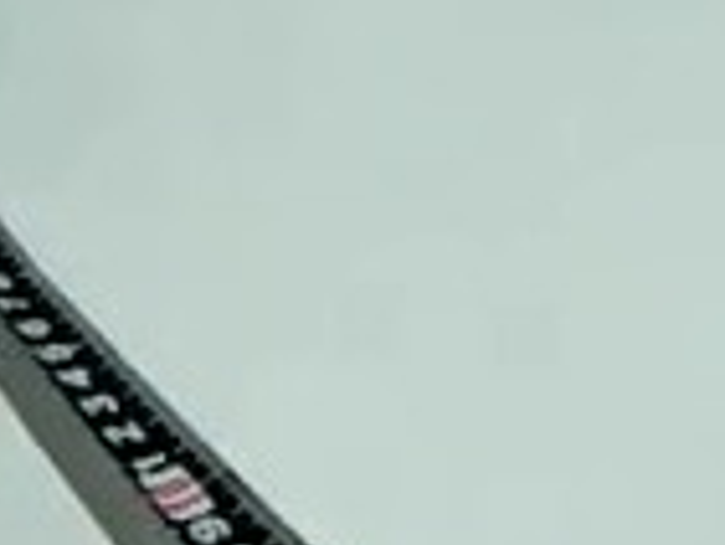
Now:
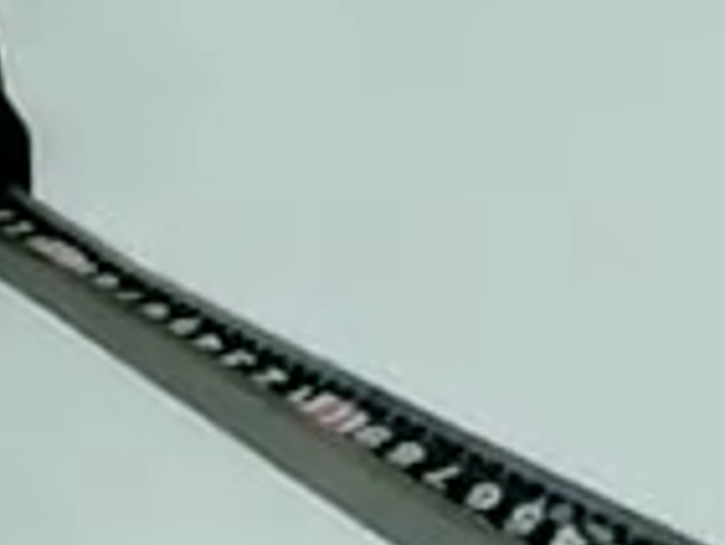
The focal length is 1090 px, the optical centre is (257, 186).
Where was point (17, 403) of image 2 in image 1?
out of view
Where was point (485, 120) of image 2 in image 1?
[473, 142]
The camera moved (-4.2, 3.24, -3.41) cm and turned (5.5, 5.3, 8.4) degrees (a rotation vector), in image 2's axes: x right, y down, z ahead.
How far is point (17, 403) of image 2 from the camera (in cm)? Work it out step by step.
Match in image 1: out of view, so can't triangulate
Estimated depth ≈ 25.7 cm
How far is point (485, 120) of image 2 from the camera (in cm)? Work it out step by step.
Match in image 1: (473, 142)
Lens distortion: small
Without the rotation = (473, 142) rotated by (-5.5, -5.3, -8.4) degrees = (369, 223)
Disparity in x = 369 − 485 = -116 px
Pixels from centre = 369 − 257 = 112 px
Depth = (focal length × move right − pixels from centre × move ahead) ÷ disparity = (1090 × (-4.2) − 112 × (-3.41)) ÷ (-116) = (-4578 − (-381.92)) ÷ (-116) = -4196.08 ÷ (-116) = 36.2 cm
